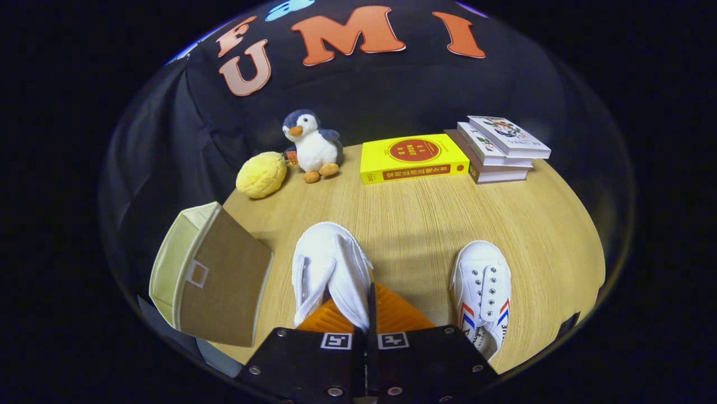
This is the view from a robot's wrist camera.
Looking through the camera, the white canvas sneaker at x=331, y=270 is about 121 millimeters away.
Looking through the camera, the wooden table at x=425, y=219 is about 326 millimeters away.
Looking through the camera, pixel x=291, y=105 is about 587 millimeters away.
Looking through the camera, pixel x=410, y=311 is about 94 millimeters away.
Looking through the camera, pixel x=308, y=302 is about 103 millimeters away.
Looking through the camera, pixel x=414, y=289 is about 239 millimeters away.
